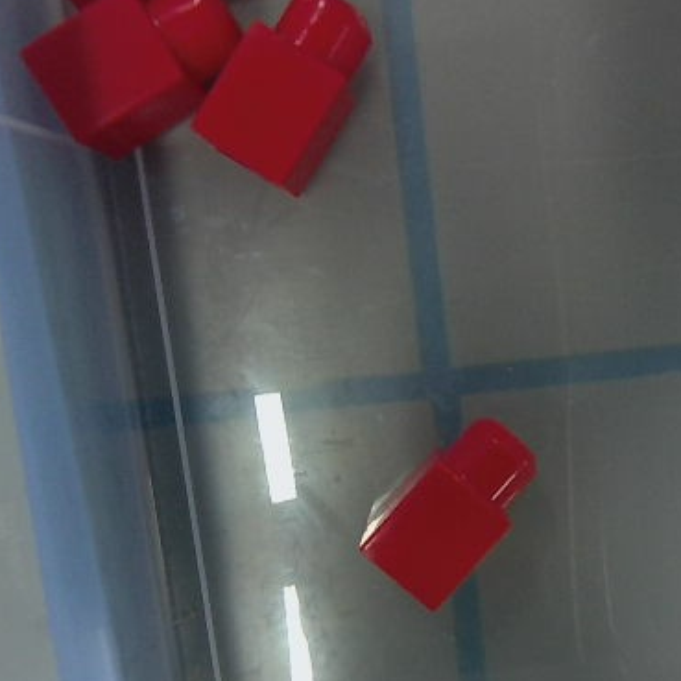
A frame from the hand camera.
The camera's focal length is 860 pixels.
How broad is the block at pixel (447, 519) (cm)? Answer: 3.4 centimeters.
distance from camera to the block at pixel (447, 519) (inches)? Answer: 10.2 inches.
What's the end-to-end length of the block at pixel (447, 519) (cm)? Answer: 5.9 centimeters.
